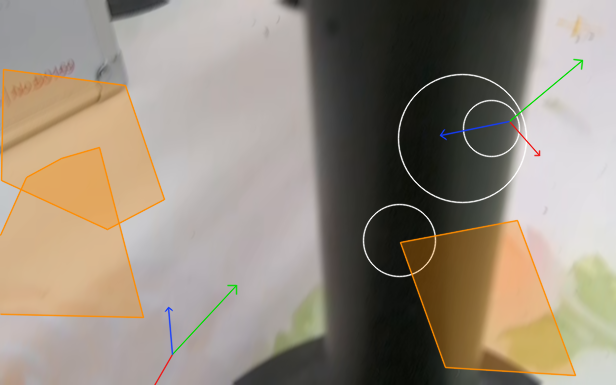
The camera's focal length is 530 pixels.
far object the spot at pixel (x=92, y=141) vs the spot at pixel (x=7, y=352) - The spot at pixel (x=92, y=141).
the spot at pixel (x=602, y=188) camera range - 20 cm.
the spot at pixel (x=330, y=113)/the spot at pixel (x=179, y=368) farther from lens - The spot at pixel (x=179, y=368).
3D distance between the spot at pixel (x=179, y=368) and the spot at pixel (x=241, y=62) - 17 cm.
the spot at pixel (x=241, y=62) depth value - 29 cm.
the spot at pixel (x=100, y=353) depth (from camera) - 17 cm.
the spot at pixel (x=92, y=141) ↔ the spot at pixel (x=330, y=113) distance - 22 cm.
